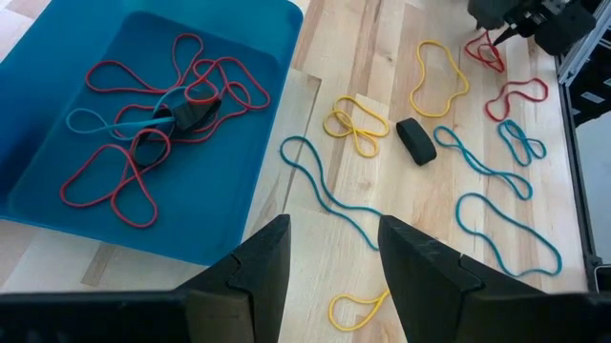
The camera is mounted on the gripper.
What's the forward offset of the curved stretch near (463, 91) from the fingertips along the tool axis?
Roughly 33.6 centimetres.
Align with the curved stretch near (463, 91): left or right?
Right.
